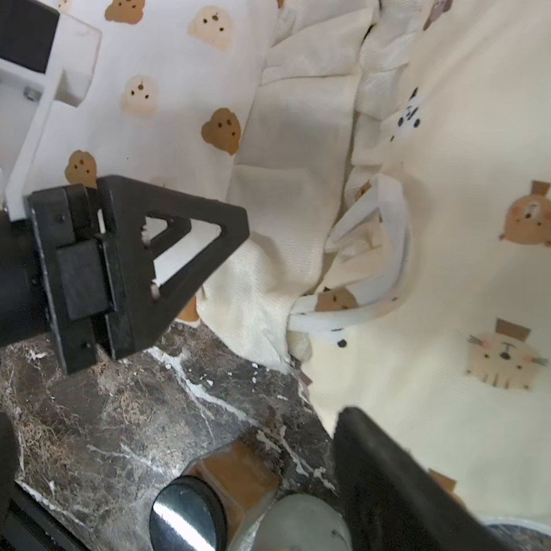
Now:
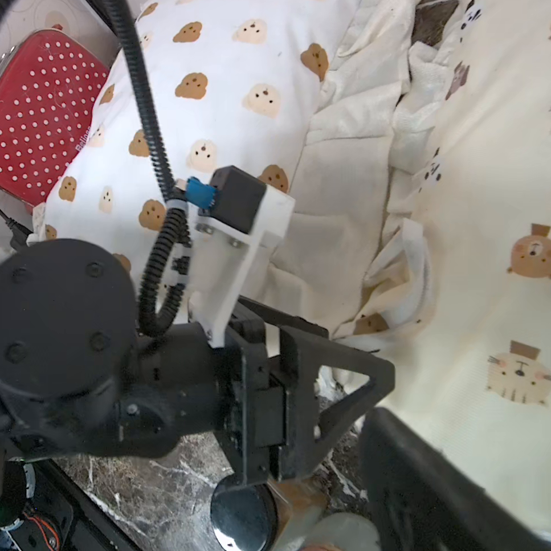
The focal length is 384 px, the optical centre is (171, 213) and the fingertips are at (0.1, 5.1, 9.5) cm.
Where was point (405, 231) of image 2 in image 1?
[381, 190]
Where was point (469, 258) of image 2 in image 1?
[455, 223]
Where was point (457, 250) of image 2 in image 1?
[440, 212]
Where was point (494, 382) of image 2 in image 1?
[474, 365]
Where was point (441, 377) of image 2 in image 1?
[415, 360]
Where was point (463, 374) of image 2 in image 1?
[440, 356]
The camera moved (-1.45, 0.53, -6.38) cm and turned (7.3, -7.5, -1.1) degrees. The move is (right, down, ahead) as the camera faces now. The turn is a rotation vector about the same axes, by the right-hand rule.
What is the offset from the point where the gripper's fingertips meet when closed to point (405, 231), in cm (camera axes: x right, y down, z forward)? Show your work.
Same point in image 1: (381, 190)
Lens distortion: small
Without the rotation = (381, 190) rotated by (-7.3, 7.5, 1.1) degrees = (452, 244)
Shift in x = 452 - 405 = 47 px
Pixels from centre = 452 - 171 = 281 px
Depth = (focal length * move right - pixels from centre * move ahead) / shift = (384 * (-1.45) - 281 * (-6.38)) / 47 = (-556.8 - (-1792.78)) / 47 = 1235.98 / 47 = 26.3 cm
Right of the camera = (x - centre x) * depth / focal length = (405 - 171) * 26.3 / 384 = 16.0 cm
Down from the camera = (y - centre y) * depth / focal length = (231 - 213) * 26.3 / 384 = 1.2 cm
Offset = (right, down, depth) - fingertips = (16.0, 1.2, 26.3) - (0.1, 5.1, 9.5) = (15.9, -3.9, 16.8) cm
Between the fingers? no
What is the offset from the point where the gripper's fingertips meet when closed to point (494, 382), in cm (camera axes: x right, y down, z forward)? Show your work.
Same point in image 1: (474, 365)
Lens distortion: small
Without the rotation = (474, 365) rotated by (-7.3, 7.5, 1.1) degrees = (587, 458)
Shift in x = 587 - 494 = 93 px
Pixels from centre = 587 - 171 = 416 px
Depth = (focal length * move right - pixels from centre * move ahead) / shift = (384 * (-1.45) - 416 * (-6.38)) / 93 = (-556.8 - (-2654.08)) / 93 = 2097.28 / 93 = 22.6 cm
Right of the camera ~ 19.1 cm
Down from the camera ~ 9.2 cm
Offset = (right, down, depth) - fingertips = (19.1, 9.2, 22.6) - (0.1, 5.1, 9.5) = (19.0, 4.1, 13.1) cm
Between the fingers? no
